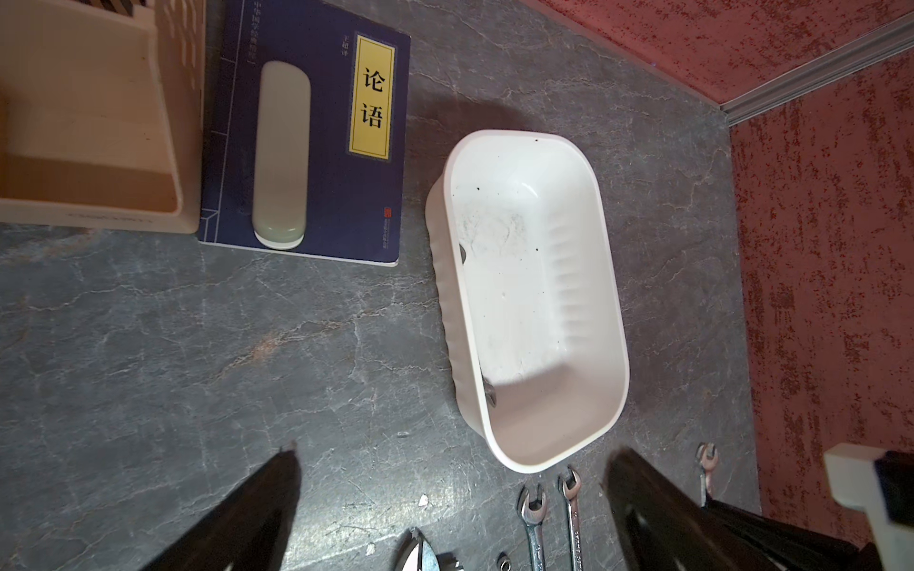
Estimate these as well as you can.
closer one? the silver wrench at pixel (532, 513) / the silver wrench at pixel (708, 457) silver wrench at pixel (532, 513)
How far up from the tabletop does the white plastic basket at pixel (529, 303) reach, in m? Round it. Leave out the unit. 0.07
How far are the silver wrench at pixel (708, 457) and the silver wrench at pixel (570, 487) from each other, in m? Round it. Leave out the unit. 0.28
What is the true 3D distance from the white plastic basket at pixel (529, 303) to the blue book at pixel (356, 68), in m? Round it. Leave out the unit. 0.25
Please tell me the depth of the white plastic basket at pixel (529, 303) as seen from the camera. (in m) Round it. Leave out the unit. 0.33
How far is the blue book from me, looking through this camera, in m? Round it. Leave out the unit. 0.26
